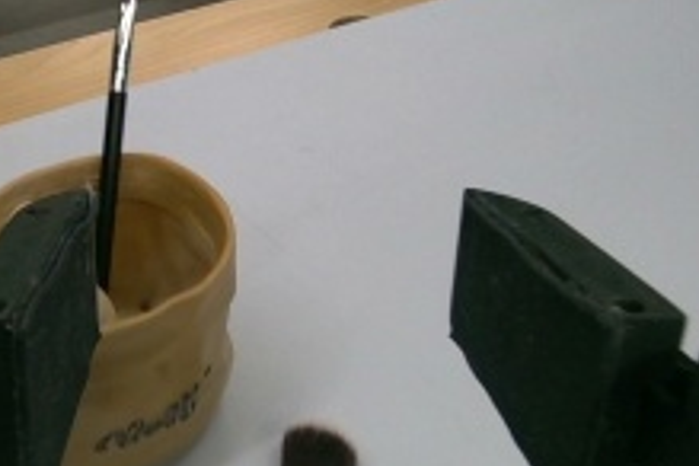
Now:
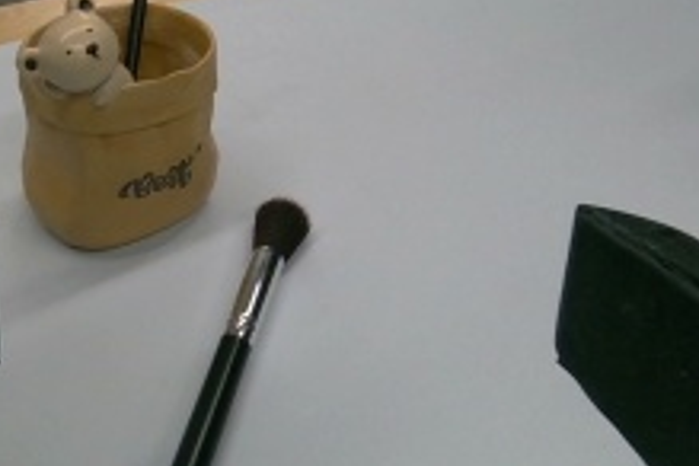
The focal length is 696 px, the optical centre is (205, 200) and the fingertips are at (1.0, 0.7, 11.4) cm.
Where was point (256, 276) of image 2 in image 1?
out of view
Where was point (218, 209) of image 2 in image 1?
[234, 417]
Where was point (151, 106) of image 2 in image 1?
[145, 347]
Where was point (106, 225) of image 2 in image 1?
out of view
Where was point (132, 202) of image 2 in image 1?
[115, 453]
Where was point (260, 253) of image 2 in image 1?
out of view
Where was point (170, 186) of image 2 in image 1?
[167, 425]
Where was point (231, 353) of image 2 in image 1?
out of view
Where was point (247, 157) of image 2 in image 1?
[269, 320]
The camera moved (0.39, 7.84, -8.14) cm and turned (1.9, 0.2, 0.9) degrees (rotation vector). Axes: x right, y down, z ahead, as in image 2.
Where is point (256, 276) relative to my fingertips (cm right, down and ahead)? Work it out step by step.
Same point in image 1: out of view, so can't triangulate
Estimated depth ~ 26.9 cm
Right of the camera = (x - centre x) * depth / focal length = (256 - 205) * 26.9 / 696 = 2.0 cm
Down from the camera = (y - centre y) * depth / focal length = (276 - 200) * 26.9 / 696 = 2.9 cm
From the fingertips = (right, down, depth) - fingertips = (2.0, 2.9, 26.9) - (1.0, 0.7, 11.4) = (1.0, 2.2, 15.5) cm
Is that point where the fingertips would close? no
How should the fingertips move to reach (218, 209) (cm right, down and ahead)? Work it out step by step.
Same point in image 1: (234, 417)
Lens distortion: small
With the camera's turn undone = (234, 417) rotated by (-1.9, -0.2, -0.9) degrees = (235, 442)
Disparity in y = 442 - 209 = 233 px
Pixels from centre = 442 - 200 = 242 px
Depth = (focal length * move down - pixels from centre * move ahead) / disparity = (696 * 7.84 - 242 * (-8.14)) / 233 = (5456.64 - (-1969.88)) / 233 = 7426.52 / 233 = 31.9 cm
Right of the camera = (x - centre x) * depth / focal length = (218 - 205) * 31.9 / 696 = 0.6 cm
Down from the camera = (y - centre y) * depth / focal length = (209 - 200) * 31.9 / 696 = 0.4 cm
From the fingertips = (right, down, depth) - fingertips = (0.6, 0.4, 31.9) - (1.0, 0.7, 11.4) = (-0.4, -0.3, 20.5) cm
Is that point where the fingertips would close? no
